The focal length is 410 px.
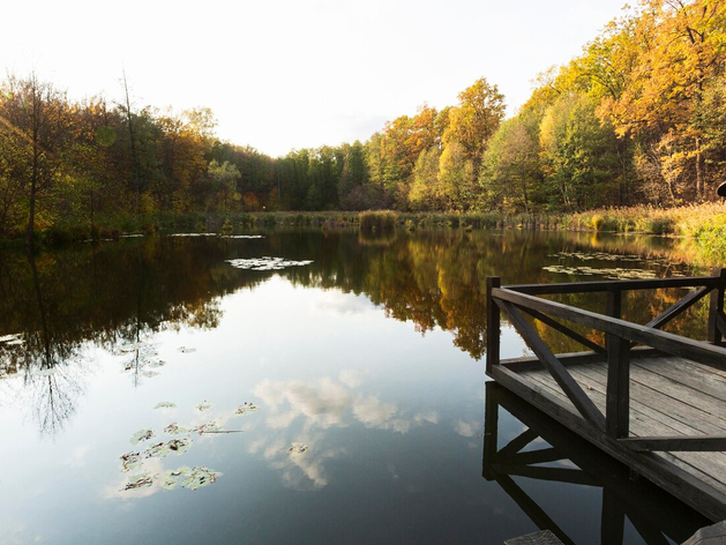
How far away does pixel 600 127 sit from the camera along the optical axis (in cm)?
3847

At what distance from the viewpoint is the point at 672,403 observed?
372 centimetres

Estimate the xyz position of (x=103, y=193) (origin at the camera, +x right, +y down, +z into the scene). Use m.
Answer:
(-18.72, -5.70, 29.77)

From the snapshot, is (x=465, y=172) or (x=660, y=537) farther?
(x=465, y=172)

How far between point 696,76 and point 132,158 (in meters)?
48.4

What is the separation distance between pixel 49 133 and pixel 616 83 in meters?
46.5

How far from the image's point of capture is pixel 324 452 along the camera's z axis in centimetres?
364

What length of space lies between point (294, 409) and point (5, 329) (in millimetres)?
6320

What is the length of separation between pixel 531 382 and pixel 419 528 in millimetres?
2212

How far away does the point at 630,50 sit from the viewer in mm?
35656

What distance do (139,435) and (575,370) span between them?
15.1ft

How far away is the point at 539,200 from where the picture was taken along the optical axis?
155 feet

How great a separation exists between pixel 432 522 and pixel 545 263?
14382 mm

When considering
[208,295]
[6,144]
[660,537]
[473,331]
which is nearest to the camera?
[660,537]

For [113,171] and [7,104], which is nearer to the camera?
[7,104]

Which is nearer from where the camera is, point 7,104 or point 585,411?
point 585,411

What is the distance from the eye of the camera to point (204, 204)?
54.6 metres

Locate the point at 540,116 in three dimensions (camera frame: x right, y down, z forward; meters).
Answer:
(20.10, -17.69, 46.69)

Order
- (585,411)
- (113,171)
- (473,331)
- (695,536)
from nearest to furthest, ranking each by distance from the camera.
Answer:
(695,536)
(585,411)
(473,331)
(113,171)

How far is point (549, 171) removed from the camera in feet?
144

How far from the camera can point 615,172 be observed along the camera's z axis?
133 feet

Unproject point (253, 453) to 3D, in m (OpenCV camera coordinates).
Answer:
(-0.96, 1.58, 3.60)

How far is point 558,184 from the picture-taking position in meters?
42.8
